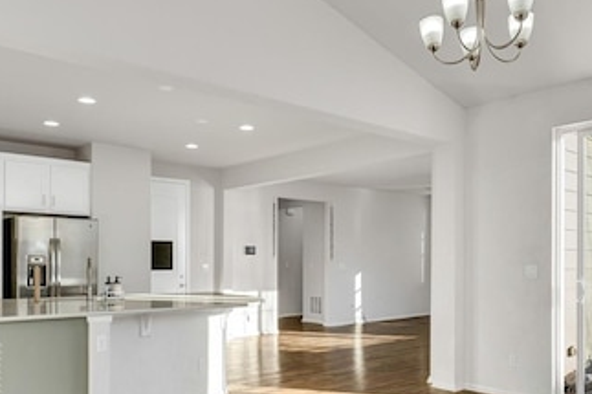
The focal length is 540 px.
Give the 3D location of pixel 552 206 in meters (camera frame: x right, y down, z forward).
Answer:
(2.25, 0.10, 4.79)

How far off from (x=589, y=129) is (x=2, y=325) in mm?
4835

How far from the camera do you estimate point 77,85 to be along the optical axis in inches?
186

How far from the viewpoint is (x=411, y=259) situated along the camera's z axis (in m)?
11.4

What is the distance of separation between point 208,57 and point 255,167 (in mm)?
4717

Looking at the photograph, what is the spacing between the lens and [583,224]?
4.74 m

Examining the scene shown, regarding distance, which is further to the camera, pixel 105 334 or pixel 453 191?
pixel 453 191

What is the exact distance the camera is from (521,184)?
16.5ft

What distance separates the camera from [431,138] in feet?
17.0

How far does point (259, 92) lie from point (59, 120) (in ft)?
10.0

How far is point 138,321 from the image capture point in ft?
13.5

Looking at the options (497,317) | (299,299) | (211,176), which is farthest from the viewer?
(299,299)

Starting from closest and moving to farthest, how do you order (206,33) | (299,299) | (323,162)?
(206,33)
(323,162)
(299,299)

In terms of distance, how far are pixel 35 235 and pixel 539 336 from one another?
5393 mm

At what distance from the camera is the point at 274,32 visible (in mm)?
3954

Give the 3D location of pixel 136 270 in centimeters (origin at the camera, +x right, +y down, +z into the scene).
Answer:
(-213, 100, 709)

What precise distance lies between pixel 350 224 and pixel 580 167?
5.73 metres

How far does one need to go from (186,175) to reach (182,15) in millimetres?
5178

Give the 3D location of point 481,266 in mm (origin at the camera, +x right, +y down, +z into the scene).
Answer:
(1821, 703, 5287)

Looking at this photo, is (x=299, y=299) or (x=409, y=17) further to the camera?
(x=299, y=299)

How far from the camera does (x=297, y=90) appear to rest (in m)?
4.04

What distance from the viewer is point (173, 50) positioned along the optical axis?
3.37m

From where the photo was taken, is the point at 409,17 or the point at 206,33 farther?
the point at 409,17
